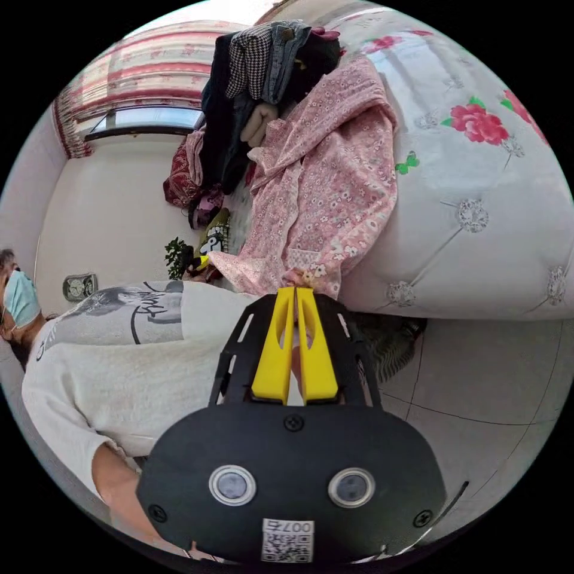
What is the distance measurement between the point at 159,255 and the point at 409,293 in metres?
1.879

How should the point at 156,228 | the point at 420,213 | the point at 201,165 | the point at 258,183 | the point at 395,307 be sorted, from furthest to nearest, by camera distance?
the point at 156,228
the point at 201,165
the point at 258,183
the point at 395,307
the point at 420,213

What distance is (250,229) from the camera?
58.1cm

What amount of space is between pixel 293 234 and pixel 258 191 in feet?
1.023

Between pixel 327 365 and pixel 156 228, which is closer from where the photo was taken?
pixel 327 365

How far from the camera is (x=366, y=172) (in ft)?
0.547

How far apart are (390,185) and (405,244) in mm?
74

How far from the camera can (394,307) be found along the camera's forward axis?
16.5 cm

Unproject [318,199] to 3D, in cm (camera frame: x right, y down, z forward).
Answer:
(5.1, -15.5, 25.3)

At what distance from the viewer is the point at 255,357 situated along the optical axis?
7.2cm

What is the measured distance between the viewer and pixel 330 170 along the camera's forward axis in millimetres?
228

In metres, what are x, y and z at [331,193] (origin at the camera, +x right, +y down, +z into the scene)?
(0.065, -0.149, 0.224)

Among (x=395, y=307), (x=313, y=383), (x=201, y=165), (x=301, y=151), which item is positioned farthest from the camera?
(x=201, y=165)

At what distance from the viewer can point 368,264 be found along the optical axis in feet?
0.600

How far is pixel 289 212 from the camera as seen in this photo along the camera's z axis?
330mm

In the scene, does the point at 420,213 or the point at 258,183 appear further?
the point at 258,183

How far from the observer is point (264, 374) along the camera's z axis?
6.5 cm

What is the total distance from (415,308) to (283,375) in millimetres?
162

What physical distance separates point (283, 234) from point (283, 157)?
0.211 meters

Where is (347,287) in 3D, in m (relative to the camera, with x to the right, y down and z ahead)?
(0.079, -0.005, 0.217)

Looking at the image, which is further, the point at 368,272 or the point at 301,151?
the point at 301,151

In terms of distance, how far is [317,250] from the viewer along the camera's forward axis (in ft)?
0.878

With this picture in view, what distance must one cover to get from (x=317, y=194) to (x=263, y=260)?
0.226 meters
